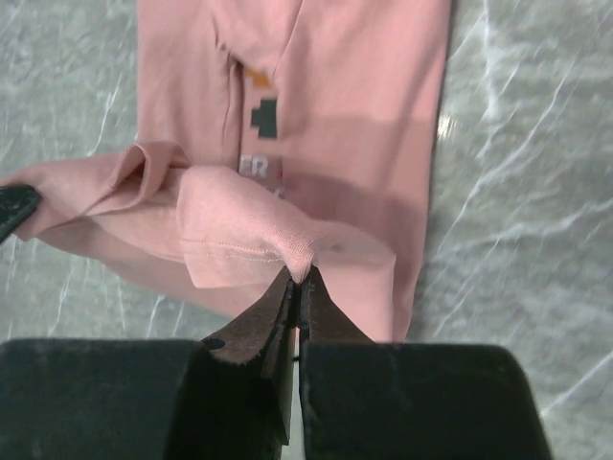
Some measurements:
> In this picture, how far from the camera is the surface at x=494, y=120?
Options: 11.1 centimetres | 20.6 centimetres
20.6 centimetres
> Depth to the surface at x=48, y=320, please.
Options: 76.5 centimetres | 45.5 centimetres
45.5 centimetres
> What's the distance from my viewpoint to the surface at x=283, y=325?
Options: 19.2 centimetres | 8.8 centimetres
8.8 centimetres
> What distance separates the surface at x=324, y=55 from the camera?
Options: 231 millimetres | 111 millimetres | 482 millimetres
231 millimetres
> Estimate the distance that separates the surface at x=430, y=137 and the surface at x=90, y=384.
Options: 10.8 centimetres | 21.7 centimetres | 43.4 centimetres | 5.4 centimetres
21.7 centimetres
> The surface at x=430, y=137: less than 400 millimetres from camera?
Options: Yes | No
Yes
